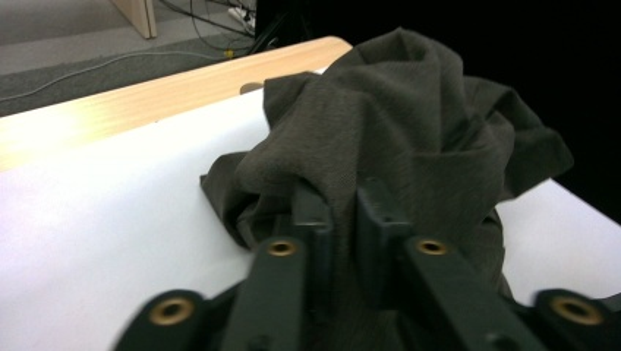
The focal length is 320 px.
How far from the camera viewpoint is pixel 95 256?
26.0cm

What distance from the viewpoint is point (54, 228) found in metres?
0.27

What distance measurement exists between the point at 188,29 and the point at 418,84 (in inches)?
73.96

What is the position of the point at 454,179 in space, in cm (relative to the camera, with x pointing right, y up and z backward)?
(6.4, -0.1, -14.1)

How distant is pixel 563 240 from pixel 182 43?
5.745 ft

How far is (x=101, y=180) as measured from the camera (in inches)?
11.96

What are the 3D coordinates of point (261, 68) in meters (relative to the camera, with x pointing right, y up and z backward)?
(-0.078, 0.173, -0.507)

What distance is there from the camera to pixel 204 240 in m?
0.29

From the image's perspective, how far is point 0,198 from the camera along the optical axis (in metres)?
0.27

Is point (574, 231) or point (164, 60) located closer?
point (574, 231)

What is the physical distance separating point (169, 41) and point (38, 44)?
53.2 cm

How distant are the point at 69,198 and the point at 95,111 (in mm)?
141

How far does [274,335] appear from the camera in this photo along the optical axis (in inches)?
1.85

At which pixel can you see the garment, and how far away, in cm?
(410,123), 13.3 cm

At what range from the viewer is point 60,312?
9.11 inches

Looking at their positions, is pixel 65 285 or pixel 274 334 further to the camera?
pixel 65 285

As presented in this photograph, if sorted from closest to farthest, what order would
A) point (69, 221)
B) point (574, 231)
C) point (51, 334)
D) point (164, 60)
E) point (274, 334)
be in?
1. point (274, 334)
2. point (51, 334)
3. point (69, 221)
4. point (574, 231)
5. point (164, 60)

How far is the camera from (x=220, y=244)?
290 mm
